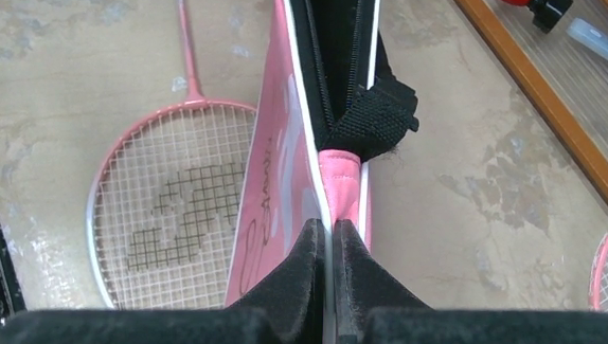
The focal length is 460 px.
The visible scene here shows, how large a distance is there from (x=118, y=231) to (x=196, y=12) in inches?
9.37

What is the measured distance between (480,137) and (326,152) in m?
0.35

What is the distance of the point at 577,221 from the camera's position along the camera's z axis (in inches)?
16.92

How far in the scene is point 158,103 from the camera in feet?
1.45

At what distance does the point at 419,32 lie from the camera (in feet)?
1.64

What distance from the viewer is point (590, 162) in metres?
0.43

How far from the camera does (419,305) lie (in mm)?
79

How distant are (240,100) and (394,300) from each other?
1.276ft

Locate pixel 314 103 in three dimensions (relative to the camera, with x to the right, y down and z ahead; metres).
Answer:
(0.004, -0.023, 0.158)

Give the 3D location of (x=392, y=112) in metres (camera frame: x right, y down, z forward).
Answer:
(0.030, -0.020, 0.155)

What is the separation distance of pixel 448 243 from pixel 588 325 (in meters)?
0.40

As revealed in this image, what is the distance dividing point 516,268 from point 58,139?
42.9 centimetres

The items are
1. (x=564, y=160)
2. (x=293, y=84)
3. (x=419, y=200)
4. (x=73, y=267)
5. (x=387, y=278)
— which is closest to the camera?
(x=387, y=278)

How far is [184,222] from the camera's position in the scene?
0.40 m

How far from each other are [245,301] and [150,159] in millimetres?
363

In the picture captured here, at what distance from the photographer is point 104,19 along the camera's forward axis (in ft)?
1.55

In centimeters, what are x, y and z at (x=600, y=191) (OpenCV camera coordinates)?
(29.9, 1.9, 44.1)

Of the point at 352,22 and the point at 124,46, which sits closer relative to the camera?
the point at 352,22

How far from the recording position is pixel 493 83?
0.48 m

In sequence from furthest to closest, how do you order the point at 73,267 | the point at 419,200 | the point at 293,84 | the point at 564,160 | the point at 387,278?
the point at 564,160 → the point at 419,200 → the point at 73,267 → the point at 293,84 → the point at 387,278

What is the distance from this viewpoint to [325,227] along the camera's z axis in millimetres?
131

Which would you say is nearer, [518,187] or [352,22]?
[352,22]

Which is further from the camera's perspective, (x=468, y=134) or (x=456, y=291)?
(x=468, y=134)
